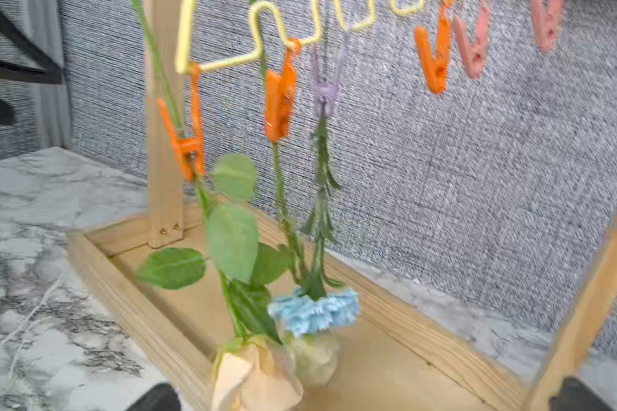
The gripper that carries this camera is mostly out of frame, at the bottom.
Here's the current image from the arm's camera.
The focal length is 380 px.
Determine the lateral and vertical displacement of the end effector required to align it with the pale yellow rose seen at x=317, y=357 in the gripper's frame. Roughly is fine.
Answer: left 0.05 metres, down 0.20 metres
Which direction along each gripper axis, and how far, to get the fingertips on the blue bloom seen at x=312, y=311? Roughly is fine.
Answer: left 0.05 metres, down 0.13 metres, forward 0.17 metres
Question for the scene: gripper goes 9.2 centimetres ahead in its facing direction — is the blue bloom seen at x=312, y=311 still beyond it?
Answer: yes
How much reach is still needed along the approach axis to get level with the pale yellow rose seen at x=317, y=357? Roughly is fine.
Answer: 0.19 metres
